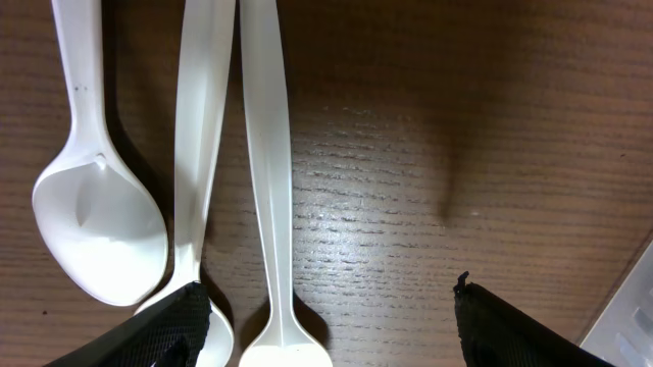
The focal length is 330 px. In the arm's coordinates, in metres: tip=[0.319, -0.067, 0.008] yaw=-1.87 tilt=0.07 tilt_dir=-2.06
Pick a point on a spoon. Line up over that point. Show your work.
Spoon: pixel (100, 223)
Going straight down, the gripper lands at: (321, 256)
Gap right in the picture ≈ -0.064 m
Gap up in the picture ≈ 0.019 m
Picture right, in the arm's axes = (cos(yaw), sin(yaw)) = (cos(-1.87), sin(-1.87)) = (-0.295, -0.956)
Picture up, in the arm's axes = (-sin(yaw), cos(yaw)) = (0.956, -0.295)
Move = gap right × picture right + gap up × picture up = -0.064 × (-0.295, -0.956) + 0.019 × (0.956, -0.295) = (0.037, 0.056) m
New position = tip + move = (0.319, -0.067) + (0.037, 0.056) = (0.356, -0.011) m
Distance to move = √(0.037² + 0.056²) = 0.067 m
Lined up before the move (within 0.02 m)? 0.067 ≥ 0.02, so no
